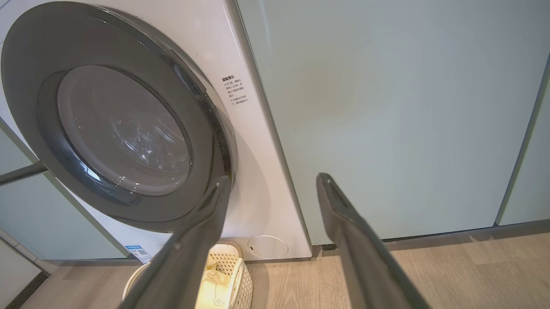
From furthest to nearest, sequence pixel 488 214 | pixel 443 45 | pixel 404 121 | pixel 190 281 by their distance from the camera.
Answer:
pixel 488 214
pixel 404 121
pixel 443 45
pixel 190 281

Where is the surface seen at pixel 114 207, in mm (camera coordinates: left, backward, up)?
(380, -499, -128)

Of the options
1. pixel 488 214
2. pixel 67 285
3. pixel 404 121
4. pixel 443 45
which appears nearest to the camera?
pixel 443 45

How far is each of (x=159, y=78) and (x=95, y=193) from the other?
372 millimetres

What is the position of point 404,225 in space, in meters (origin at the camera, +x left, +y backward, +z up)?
(-0.300, -0.465, -0.162)

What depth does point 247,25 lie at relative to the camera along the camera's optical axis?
0.927 feet

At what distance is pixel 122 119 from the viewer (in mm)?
422

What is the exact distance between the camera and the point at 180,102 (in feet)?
1.087

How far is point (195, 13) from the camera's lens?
28.1 centimetres

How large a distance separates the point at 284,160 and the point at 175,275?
35.5cm

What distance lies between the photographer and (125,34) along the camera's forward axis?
11.30 inches

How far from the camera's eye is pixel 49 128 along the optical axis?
0.422 m

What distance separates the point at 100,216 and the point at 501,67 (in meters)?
0.925

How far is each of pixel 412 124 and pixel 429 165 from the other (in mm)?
98

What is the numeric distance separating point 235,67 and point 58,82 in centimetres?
35.1

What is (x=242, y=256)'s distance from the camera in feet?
1.624

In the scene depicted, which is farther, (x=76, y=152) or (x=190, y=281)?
(x=76, y=152)

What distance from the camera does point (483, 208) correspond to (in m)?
0.419

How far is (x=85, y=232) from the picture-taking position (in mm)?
647

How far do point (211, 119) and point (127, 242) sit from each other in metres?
0.586

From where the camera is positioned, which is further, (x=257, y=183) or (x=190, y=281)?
(x=257, y=183)

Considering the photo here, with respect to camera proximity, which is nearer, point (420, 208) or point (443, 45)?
point (443, 45)

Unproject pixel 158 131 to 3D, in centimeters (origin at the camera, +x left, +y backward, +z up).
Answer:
(23.0, -42.3, 4.7)
